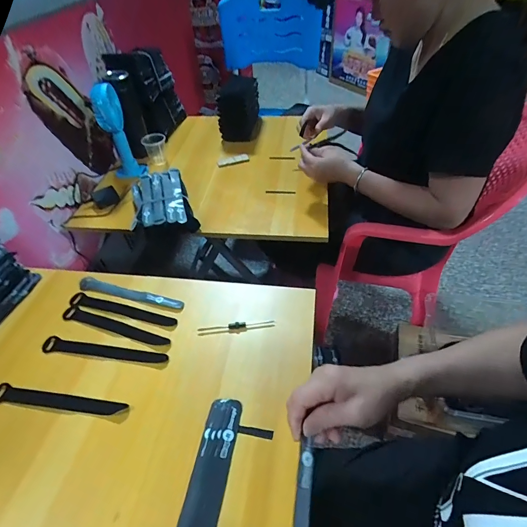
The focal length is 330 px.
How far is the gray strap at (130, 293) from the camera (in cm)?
56.4
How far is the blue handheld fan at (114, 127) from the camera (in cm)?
82.7
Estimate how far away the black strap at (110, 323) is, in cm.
51.7
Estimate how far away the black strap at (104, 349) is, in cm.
49.0
